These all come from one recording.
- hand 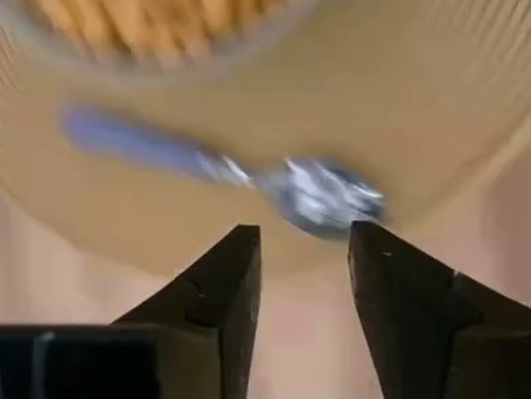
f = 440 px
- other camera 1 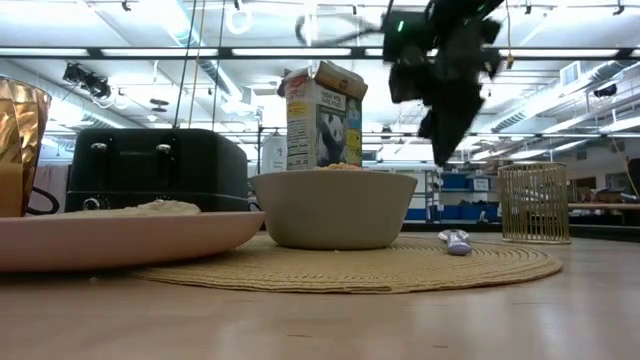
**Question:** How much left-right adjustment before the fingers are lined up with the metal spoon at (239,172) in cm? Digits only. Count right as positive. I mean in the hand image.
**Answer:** -2.4

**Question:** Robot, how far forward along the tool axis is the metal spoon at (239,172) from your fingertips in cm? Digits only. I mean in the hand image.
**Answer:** 9.9

